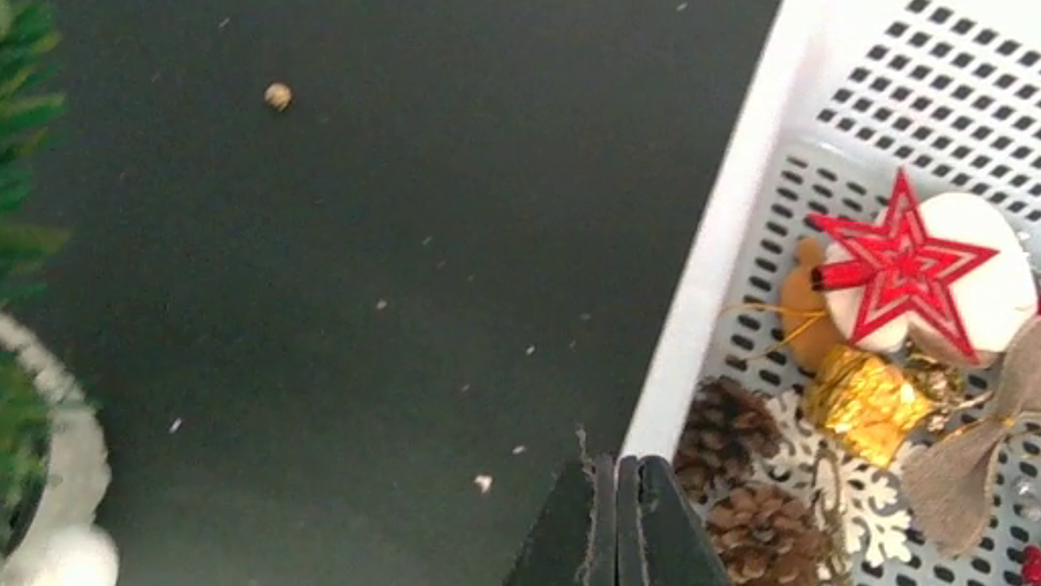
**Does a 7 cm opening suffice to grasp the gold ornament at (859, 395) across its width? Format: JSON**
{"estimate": true}

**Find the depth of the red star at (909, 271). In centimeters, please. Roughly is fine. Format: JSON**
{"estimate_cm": 34}

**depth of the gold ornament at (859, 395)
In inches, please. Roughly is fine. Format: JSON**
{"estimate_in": 12}

